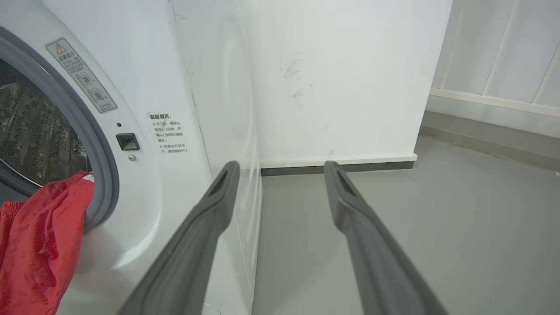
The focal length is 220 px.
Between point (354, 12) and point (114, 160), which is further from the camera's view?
point (354, 12)

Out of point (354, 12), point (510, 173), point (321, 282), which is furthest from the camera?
point (510, 173)

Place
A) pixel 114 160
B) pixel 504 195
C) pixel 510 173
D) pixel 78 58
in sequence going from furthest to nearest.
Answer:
pixel 510 173 > pixel 504 195 > pixel 114 160 > pixel 78 58

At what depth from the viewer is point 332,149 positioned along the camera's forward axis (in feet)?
3.095

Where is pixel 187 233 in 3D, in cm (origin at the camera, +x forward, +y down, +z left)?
(7.1, 2.6, 3.0)

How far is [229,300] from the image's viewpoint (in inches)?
16.92

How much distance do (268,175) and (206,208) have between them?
939 millimetres

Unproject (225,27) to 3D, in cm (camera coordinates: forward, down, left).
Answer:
(37.4, -22.2, 9.3)

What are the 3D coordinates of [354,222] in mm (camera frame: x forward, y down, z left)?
(81, 25, -29)

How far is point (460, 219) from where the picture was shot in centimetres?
72.0

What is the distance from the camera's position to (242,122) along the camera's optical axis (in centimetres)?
50.2

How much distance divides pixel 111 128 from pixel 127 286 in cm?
33.1

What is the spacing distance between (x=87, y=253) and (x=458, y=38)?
1.722m

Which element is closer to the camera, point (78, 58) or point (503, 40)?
point (78, 58)

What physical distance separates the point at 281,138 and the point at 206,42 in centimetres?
67.0

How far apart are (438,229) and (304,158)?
54.6 centimetres

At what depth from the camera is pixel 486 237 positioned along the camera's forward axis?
25.70 inches

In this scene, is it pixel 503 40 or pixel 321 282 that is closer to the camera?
pixel 321 282

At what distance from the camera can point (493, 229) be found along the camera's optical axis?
673mm

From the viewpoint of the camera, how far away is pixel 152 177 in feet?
0.956

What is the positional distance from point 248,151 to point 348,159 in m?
0.536

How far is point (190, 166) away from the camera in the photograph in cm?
26.1

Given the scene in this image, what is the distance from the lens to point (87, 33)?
18.8cm
